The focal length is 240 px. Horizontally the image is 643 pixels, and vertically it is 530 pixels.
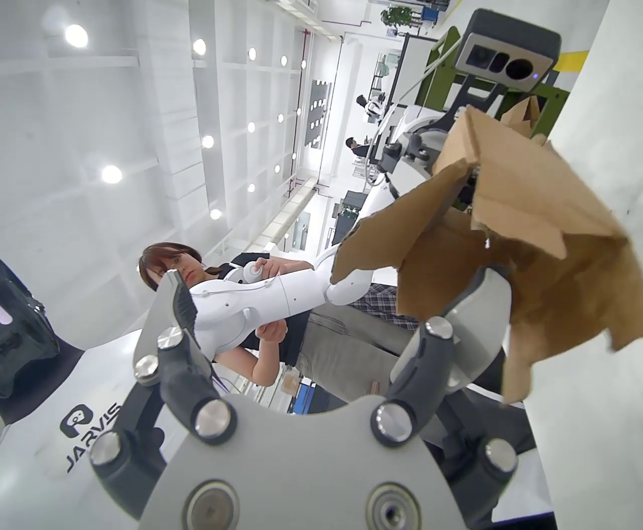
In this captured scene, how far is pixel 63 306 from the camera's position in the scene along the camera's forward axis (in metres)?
2.992

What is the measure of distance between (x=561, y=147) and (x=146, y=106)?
184.19 inches

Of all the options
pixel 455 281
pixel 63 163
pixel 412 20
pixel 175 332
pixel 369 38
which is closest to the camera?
pixel 175 332

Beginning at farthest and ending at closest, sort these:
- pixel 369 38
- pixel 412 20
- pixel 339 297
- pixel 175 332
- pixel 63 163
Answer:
1. pixel 369 38
2. pixel 412 20
3. pixel 63 163
4. pixel 339 297
5. pixel 175 332

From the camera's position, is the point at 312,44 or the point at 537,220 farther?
the point at 312,44

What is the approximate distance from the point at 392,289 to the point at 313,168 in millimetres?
6087

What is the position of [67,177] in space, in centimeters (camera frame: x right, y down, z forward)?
(-313.3, -89.9, 276.4)

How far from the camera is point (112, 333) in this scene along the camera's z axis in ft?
12.074

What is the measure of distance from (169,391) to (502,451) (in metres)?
0.093

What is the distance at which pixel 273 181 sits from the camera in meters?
6.063

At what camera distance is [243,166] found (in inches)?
198.13

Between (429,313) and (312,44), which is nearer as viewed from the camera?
(429,313)

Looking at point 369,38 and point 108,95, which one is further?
point 369,38

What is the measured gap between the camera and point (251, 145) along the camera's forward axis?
5.074 m

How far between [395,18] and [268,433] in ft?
17.965

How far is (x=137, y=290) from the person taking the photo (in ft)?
12.714

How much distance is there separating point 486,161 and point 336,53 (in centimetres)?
652.9

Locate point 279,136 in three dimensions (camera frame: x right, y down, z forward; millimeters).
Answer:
(-935, -2761, 5757)

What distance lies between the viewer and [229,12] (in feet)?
12.434

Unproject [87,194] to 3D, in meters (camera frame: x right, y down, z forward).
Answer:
(-3.054, -0.729, 2.995)

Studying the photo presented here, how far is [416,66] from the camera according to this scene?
3.776 feet

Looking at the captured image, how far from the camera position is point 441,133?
0.223 metres

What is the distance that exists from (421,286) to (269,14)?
6.401 m
